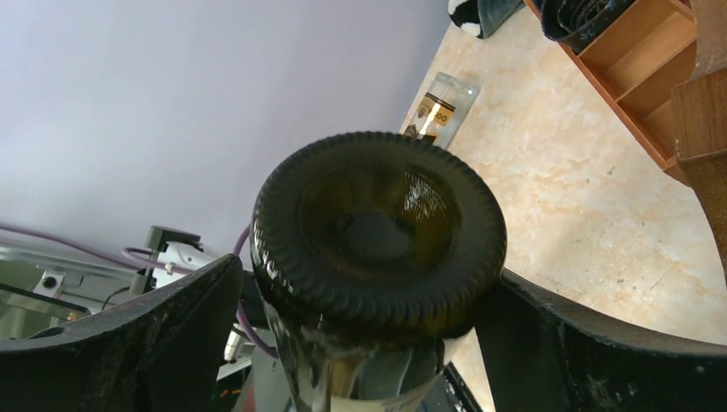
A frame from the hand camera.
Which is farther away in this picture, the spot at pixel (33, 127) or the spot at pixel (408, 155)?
The spot at pixel (33, 127).
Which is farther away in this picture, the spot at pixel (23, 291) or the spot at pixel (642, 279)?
The spot at pixel (23, 291).
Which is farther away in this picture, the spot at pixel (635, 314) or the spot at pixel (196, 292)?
The spot at pixel (635, 314).
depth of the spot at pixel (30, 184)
About 0.719 metres.
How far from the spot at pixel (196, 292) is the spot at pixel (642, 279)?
About 0.383 metres.
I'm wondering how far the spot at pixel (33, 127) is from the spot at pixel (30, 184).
About 0.118 metres.
